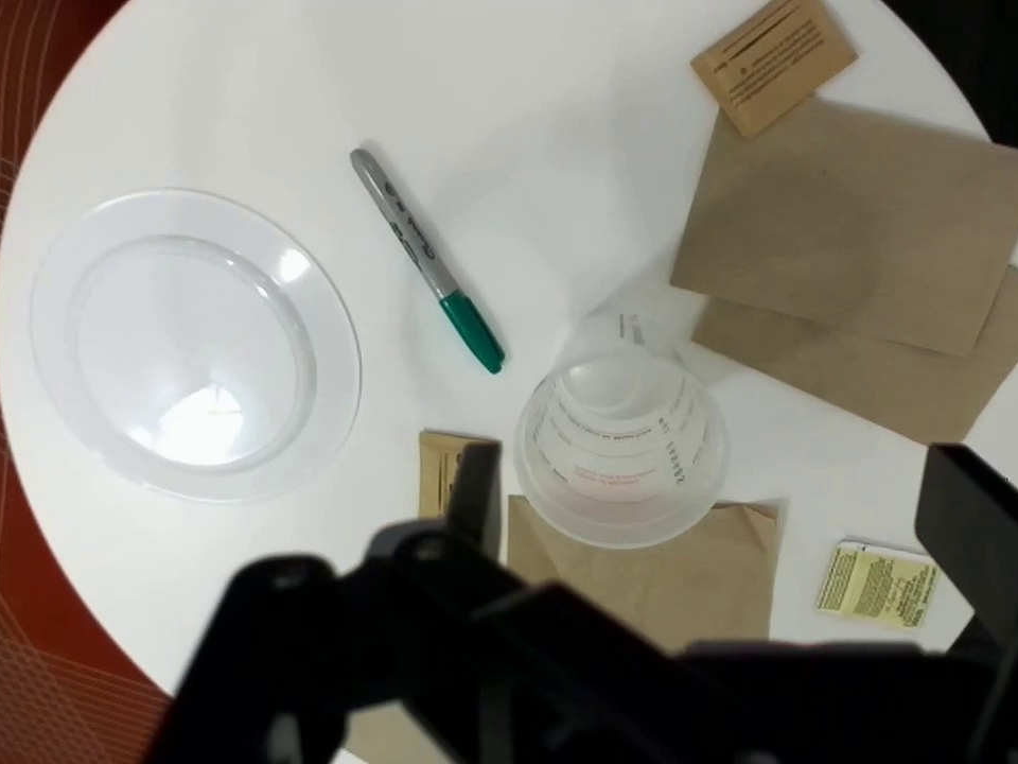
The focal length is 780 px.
farthest of the grey marker and the yellowish packet at (878, 583): yellowish packet
the yellowish packet at (878, 583) width, estimated (meters): 0.066
sensor-to-translucent plastic cup distance (meters): 0.404
